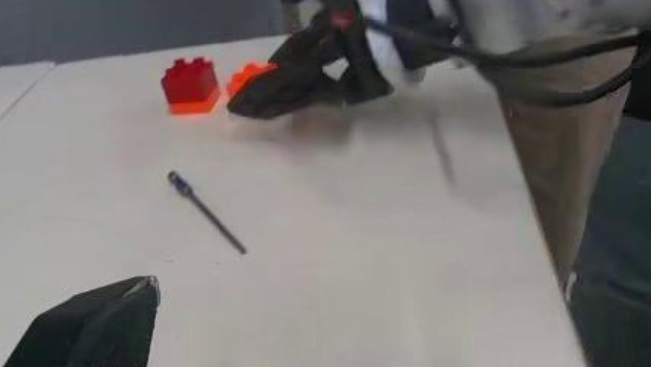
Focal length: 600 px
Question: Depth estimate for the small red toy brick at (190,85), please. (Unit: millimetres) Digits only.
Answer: 409

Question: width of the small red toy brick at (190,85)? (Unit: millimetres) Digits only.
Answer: 37

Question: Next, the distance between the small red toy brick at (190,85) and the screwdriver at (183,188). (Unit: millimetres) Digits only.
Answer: 107

